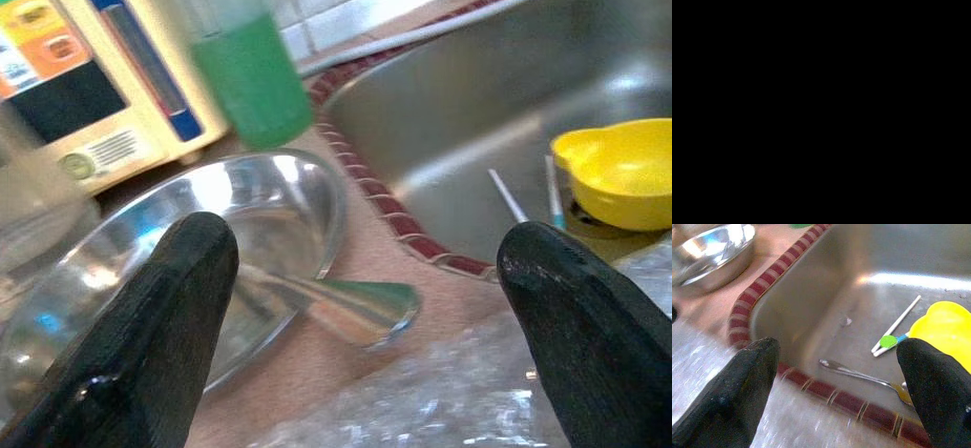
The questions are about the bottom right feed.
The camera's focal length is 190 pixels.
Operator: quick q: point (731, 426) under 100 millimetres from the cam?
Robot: yes
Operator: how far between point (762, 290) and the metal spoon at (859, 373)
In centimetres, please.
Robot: 18.5 centimetres
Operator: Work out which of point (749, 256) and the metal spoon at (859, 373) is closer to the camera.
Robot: point (749, 256)
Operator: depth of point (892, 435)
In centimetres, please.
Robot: 8.2 centimetres
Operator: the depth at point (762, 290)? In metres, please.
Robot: 0.223 metres
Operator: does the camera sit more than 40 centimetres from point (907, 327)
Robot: no
